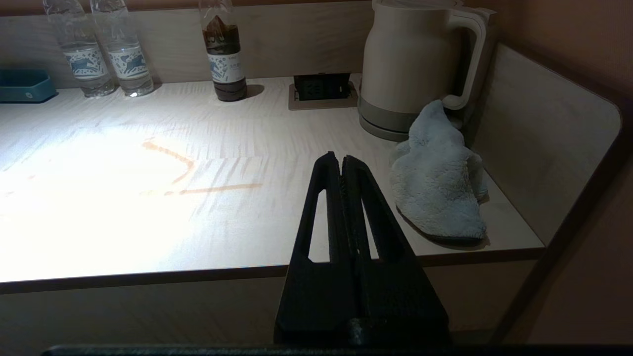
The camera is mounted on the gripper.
| distance from camera to the point at [385, 71] | 17 inches |
| distance from camera to the point at [191, 289] | 13 inches |
| distance from camera to the point at [206, 328] | 15 inches |
| distance from camera to the point at [495, 305] | 15 inches |
| distance from camera to the point at [602, 166] | 10 inches |
